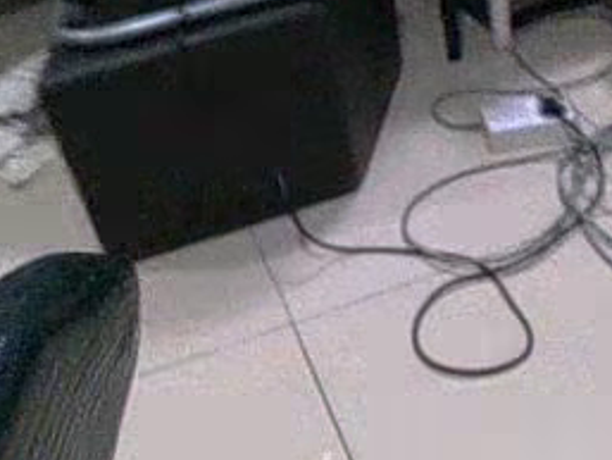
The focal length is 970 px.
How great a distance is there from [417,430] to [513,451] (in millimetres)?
103

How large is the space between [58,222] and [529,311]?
2.355 feet

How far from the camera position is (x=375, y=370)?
110.1cm

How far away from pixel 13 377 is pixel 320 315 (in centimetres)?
111.9

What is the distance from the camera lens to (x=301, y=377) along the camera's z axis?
111.8 centimetres

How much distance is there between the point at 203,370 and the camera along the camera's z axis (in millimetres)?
1157

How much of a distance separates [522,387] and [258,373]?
0.30 m

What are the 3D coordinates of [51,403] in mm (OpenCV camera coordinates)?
(-20, 14, 79)

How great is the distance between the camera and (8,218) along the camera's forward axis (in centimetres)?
150.1

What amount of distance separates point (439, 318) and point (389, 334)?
0.06 meters

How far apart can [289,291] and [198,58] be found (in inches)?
12.14

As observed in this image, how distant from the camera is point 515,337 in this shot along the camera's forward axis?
1.09m

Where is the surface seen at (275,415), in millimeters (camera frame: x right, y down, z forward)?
(-33, 203, 1082)

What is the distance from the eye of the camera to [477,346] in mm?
1098

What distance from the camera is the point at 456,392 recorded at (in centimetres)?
105.5

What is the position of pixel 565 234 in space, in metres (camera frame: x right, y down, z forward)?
(0.326, 0.006, 1.210)

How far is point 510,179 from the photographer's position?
1321 millimetres

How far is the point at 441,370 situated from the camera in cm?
108.0
